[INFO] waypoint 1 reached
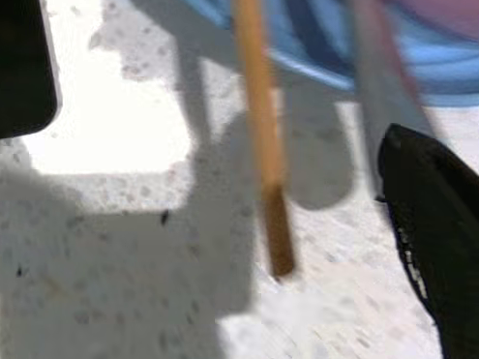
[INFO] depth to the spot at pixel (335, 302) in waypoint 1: 19.3cm
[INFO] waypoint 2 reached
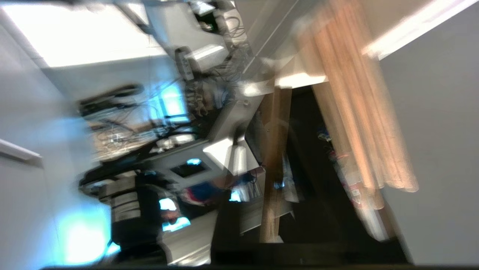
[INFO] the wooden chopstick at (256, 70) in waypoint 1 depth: 14.7cm
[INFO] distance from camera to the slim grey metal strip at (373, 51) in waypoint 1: 16.4cm
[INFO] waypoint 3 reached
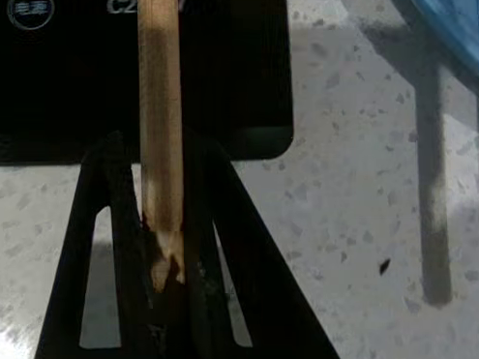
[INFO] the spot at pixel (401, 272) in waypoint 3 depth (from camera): 18.5cm
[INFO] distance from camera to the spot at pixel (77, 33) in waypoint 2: 83.0cm
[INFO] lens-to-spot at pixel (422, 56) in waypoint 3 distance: 19.6cm
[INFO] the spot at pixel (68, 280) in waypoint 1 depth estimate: 17.0cm
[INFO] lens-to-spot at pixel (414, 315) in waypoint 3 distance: 18.4cm
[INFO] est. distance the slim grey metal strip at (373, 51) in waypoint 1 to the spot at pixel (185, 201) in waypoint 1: 6.3cm
